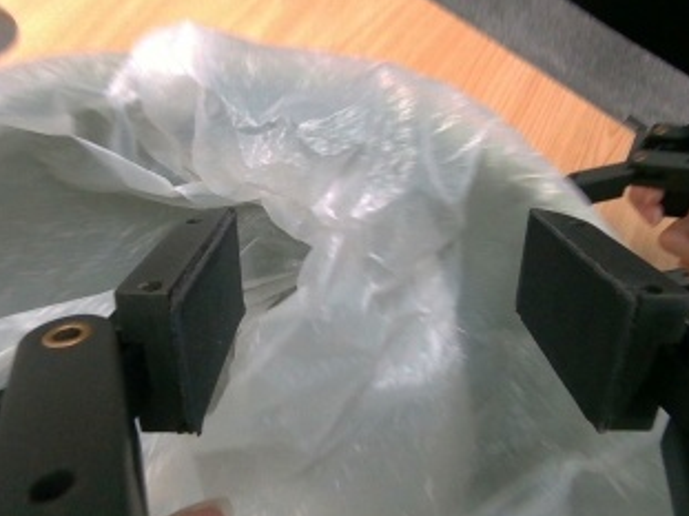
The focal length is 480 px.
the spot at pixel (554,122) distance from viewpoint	0.383 m
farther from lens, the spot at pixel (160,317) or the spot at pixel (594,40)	the spot at pixel (594,40)
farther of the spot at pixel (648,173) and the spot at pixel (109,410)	the spot at pixel (648,173)
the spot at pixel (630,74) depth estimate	1.310 m
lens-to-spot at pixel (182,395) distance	0.079 m
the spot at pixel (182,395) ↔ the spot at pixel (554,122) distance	0.385 m
